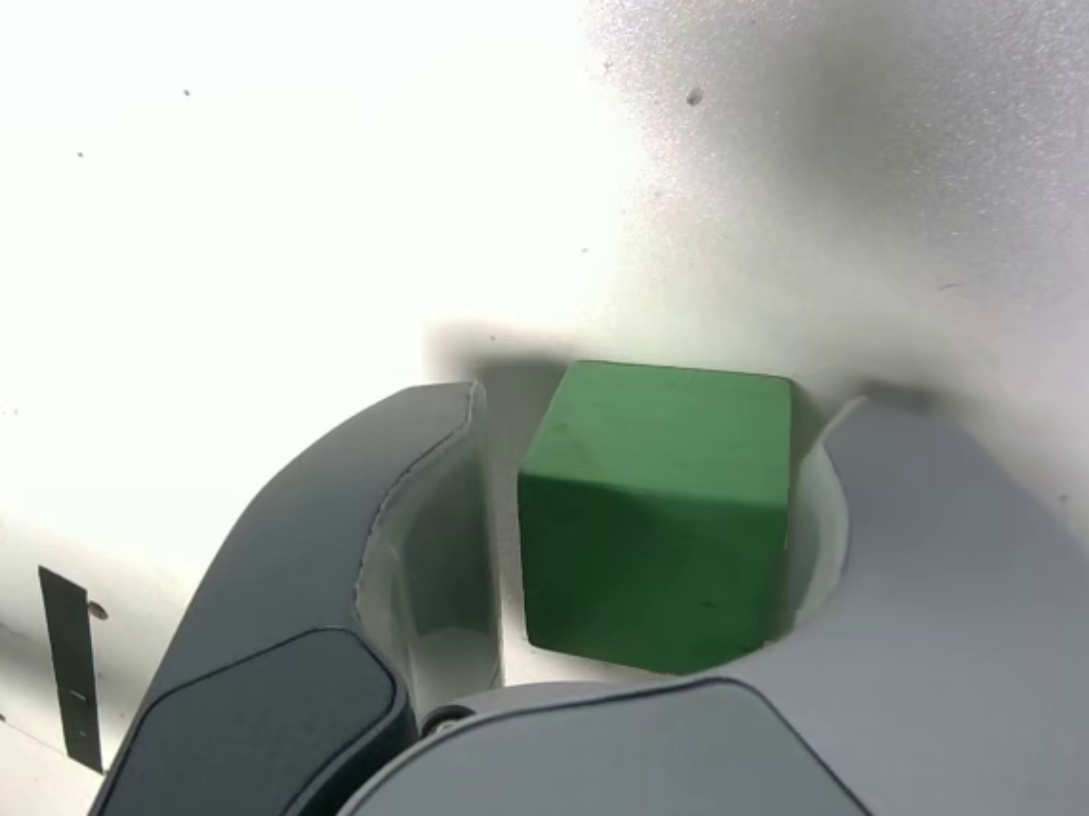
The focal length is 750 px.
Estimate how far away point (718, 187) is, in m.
0.12
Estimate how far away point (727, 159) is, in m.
0.12
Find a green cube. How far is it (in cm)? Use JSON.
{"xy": [658, 468], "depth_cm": 11.4}
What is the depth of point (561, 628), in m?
0.13
